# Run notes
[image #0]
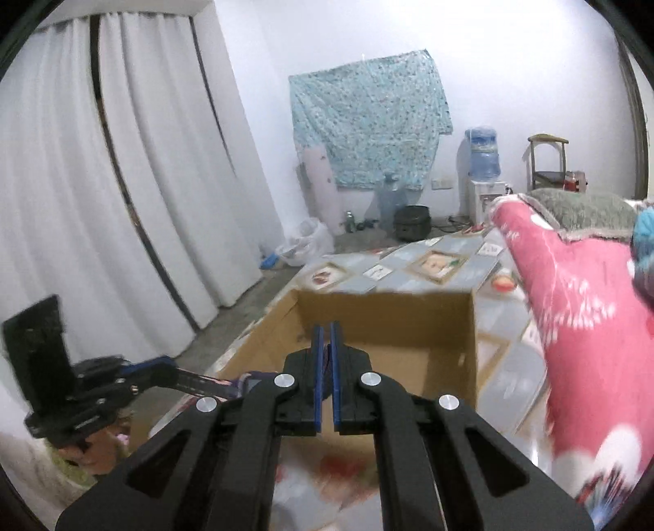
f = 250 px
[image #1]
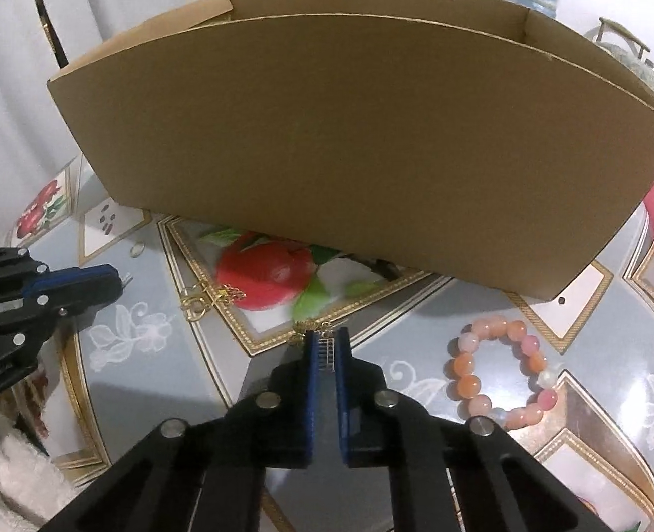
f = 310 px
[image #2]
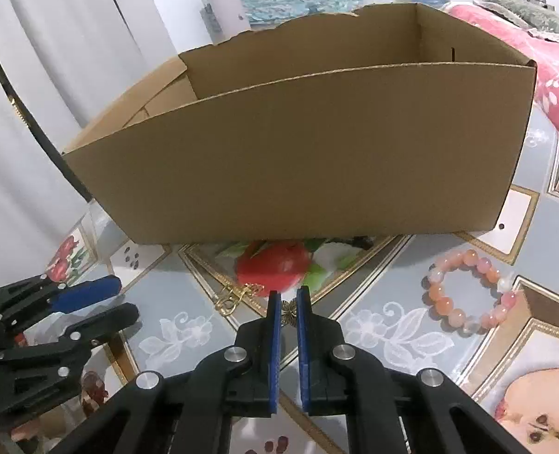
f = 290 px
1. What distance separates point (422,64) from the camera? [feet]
It's about 0.3 feet away.
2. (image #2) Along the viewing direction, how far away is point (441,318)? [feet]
It's 0.4 feet away.
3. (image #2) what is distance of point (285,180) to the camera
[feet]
0.5 feet.
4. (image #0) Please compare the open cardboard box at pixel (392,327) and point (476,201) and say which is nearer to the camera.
The closer one is the open cardboard box at pixel (392,327).
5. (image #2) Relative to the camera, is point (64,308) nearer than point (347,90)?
no
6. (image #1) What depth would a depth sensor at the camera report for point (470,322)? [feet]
Around 0.4 feet.
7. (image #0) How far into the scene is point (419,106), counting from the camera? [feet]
Close to 5.0 feet.
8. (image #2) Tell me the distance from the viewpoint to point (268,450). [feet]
Roughly 0.4 feet.
